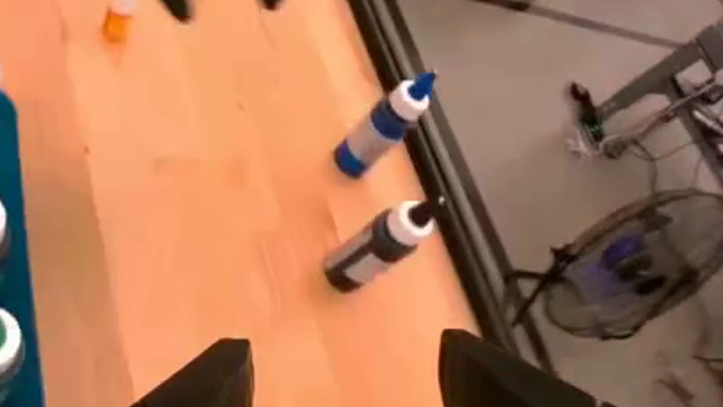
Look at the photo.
200mm — is pixel (123, 221) closer than that to the camera?
no
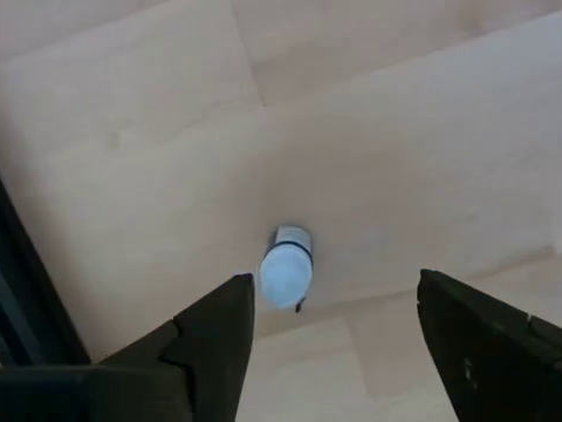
30mm — is pixel (507, 329) closer than that to the camera?
no
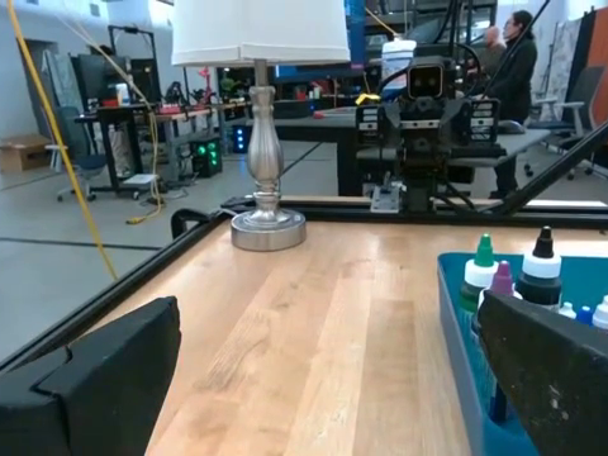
10000mm — is pixel (208, 156) closer than that to the camera?
yes
